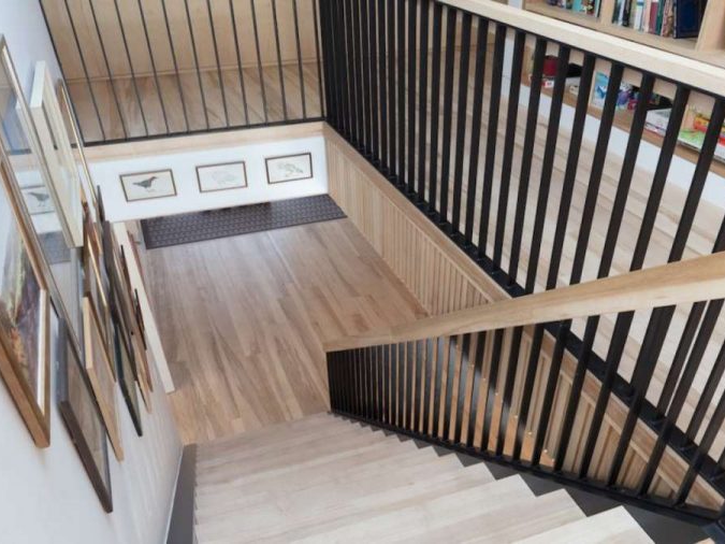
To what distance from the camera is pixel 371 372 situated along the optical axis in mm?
3483

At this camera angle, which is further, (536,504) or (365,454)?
(365,454)

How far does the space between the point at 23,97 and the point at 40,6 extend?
1.80 m

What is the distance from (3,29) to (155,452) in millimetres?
1724

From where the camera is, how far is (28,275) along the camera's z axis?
4.18 feet

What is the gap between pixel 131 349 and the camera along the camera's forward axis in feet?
9.19

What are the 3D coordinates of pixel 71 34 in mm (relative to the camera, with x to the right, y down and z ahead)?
(-2472, -2022, 5358)

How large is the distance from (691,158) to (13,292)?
3.18 metres

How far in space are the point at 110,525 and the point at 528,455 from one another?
3.26 m

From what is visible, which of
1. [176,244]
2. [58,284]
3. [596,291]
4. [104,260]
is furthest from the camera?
[176,244]

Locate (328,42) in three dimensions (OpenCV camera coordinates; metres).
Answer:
(-0.21, -1.43, 3.78)

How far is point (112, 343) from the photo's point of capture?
2.28 meters

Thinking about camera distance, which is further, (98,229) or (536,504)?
(98,229)

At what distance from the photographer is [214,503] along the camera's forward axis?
8.71 feet

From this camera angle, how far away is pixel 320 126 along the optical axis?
419cm

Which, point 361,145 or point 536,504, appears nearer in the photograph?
point 536,504

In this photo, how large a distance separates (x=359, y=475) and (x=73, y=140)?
2038 mm

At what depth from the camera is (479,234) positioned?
8.14ft

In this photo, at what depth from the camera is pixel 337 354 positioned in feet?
13.7

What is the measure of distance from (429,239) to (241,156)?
1725mm

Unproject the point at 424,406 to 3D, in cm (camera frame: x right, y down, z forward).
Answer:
(29, 63, 281)

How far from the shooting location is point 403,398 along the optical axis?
3077 mm

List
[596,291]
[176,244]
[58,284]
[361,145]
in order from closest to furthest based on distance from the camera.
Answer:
1. [596,291]
2. [58,284]
3. [361,145]
4. [176,244]
